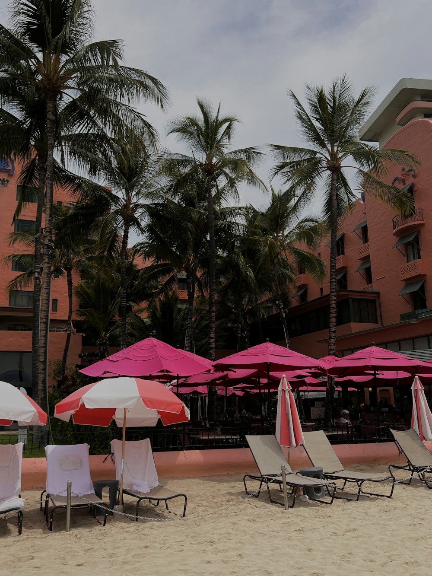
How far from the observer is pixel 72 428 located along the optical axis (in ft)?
37.0

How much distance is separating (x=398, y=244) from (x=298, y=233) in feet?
19.5

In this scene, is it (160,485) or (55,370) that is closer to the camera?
(160,485)

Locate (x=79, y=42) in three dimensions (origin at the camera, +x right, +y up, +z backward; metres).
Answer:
(-4.22, 7.58, -14.79)

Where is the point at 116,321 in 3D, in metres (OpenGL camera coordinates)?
(-6.88, -2.30, -33.12)

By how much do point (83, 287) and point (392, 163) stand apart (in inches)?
794

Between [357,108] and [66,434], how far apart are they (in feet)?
50.6

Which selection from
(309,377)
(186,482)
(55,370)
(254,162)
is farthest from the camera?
(55,370)

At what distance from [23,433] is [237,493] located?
582 centimetres

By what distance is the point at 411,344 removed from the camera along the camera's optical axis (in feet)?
80.4

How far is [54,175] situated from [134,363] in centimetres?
1003

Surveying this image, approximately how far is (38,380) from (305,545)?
938 centimetres

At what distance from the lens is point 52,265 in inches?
1137

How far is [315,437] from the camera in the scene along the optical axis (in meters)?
10.2

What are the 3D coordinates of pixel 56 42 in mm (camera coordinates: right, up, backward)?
(-4559, 7040, -13727)

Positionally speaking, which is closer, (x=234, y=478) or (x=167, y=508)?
(x=167, y=508)

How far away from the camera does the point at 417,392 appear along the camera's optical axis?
11.7 meters

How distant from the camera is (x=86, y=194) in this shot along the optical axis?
61.6 feet

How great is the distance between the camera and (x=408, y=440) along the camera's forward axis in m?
11.1

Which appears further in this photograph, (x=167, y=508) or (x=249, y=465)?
(x=249, y=465)

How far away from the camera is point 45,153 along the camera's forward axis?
16.3 metres

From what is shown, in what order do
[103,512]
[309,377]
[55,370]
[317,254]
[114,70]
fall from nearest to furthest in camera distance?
[103,512], [114,70], [309,377], [55,370], [317,254]

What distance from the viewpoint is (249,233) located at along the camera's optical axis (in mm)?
26734
